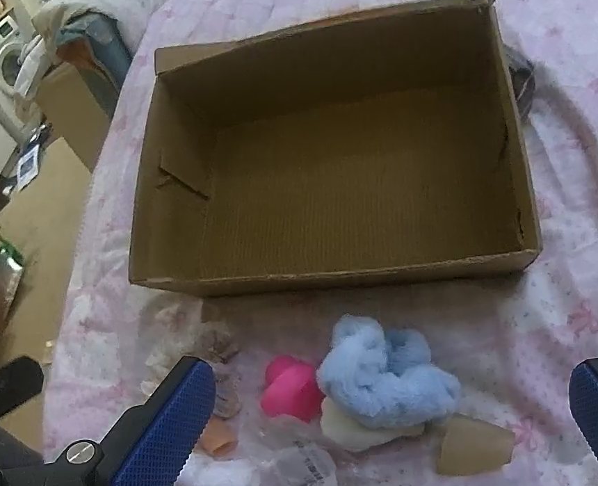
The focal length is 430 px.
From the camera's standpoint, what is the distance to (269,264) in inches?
14.22

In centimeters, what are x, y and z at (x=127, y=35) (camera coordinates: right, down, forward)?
(-30.5, -33.7, 62.0)

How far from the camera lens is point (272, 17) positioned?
706mm

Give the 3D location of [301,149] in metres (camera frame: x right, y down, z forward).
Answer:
(0.001, -0.084, 0.381)

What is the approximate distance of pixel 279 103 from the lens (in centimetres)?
38.1

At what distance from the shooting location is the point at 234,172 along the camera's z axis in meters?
0.404

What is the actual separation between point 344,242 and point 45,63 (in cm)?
93.7

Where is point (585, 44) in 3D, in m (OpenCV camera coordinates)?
(0.318, -0.236, 0.374)

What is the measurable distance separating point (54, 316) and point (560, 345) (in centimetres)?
145.3

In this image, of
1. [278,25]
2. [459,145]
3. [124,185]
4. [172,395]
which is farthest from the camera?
[278,25]

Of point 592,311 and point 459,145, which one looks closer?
point 592,311

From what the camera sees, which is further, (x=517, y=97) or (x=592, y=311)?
(x=517, y=97)

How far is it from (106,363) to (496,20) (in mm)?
426

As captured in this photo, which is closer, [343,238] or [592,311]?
[592,311]

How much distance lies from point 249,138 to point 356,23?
0.546ft

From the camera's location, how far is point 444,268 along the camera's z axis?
0.231 metres

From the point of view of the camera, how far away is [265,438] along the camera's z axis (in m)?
0.276

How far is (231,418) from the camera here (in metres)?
0.294

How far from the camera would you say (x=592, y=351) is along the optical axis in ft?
0.691

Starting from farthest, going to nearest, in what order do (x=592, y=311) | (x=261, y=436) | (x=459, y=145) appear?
(x=459, y=145)
(x=261, y=436)
(x=592, y=311)

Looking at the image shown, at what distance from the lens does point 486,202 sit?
1.002 ft

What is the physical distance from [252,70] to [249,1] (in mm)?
506

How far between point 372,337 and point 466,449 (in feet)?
0.281
